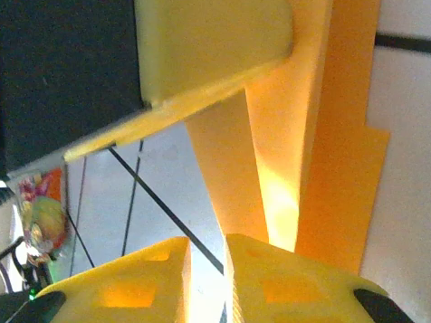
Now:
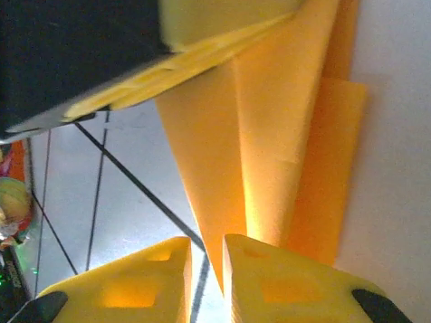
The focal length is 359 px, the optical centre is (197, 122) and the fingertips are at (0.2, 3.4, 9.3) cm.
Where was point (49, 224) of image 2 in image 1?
[81, 243]
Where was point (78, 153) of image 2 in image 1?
[112, 176]
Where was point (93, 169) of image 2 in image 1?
[126, 193]
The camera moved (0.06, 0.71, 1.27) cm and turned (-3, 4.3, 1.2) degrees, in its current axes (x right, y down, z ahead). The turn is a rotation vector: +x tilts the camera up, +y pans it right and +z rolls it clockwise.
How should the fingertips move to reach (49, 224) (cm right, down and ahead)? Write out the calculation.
Same point in image 1: (81, 243)
Lens distortion: small
With the camera's turn undone = (81, 243) rotated by (3, -4.3, -1.2) degrees = (55, 228)
Disparity in x = 55 - 49 = 6 px, too small to triangulate
Depth by eye ≈ 29.5 cm
Right of the camera ≈ -12.3 cm
Down from the camera ≈ 8.5 cm
From the fingertips = (right, down, depth) - fingertips = (-12.3, 8.5, 29.5) - (0.2, 3.4, 9.3) = (-12.5, 5.1, 20.2) cm
Between the fingers? no
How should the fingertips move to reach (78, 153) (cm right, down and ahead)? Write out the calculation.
Same point in image 1: (112, 176)
Lens distortion: small
With the camera's turn undone = (112, 176) rotated by (3, -4.3, -1.2) degrees = (85, 160)
Disparity in x = 85 - 78 = 7 px, too small to triangulate
Depth by eye ≈ 24.0 cm
Right of the camera = (x - centre x) × depth / focal length = (78 - 197) × 24.0 / 359 = -8.0 cm
Down from the camera = (y - centre y) × depth / focal length = (153 - 122) × 24.0 / 359 = 2.1 cm
From the fingertips = (right, down, depth) - fingertips = (-8.0, 2.1, 24.0) - (0.2, 3.4, 9.3) = (-8.2, -1.3, 14.7) cm
Between the fingers? no
